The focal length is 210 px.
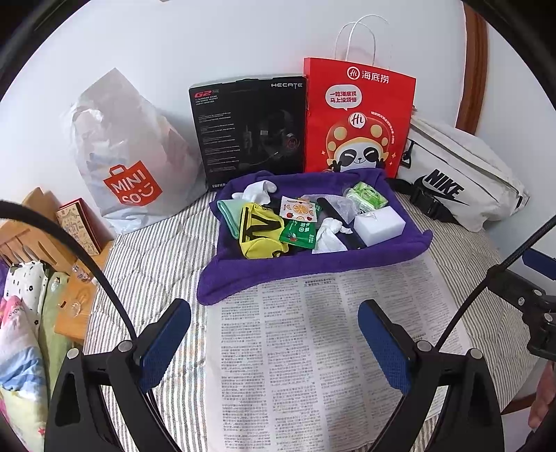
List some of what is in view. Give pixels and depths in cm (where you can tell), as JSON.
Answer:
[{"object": "black headset box", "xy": [248, 132], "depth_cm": 36.5}, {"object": "white Miniso bag", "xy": [129, 166], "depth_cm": 26.4}, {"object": "newspaper sheet", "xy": [313, 347], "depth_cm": 23.7}, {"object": "wooden bedside shelf", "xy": [73, 280]}, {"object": "white Nike waist bag", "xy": [458, 173]}, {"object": "green tissue pack", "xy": [368, 196], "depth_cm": 38.1}]

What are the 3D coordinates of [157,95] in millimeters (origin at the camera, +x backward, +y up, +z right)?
(-339, 323, -259)

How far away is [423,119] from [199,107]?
0.456 meters

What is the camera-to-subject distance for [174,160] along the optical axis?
0.339m

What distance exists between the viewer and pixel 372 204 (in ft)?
1.215

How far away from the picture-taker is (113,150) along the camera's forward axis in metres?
0.228

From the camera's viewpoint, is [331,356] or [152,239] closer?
[331,356]

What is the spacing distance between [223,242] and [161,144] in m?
0.200

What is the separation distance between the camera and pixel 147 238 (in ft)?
1.230

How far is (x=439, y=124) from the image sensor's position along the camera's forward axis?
0.306 m

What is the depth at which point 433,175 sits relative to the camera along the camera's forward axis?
0.359 meters

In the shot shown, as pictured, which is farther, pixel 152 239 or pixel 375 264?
pixel 152 239

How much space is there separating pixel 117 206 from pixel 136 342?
0.380 m

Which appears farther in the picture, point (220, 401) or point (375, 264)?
point (375, 264)

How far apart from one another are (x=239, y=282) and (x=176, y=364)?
0.485ft

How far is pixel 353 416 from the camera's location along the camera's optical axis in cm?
17.1

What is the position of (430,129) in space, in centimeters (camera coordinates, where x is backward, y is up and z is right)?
(-32.0, 23.8, 33.3)

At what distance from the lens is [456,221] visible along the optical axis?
36.8 centimetres
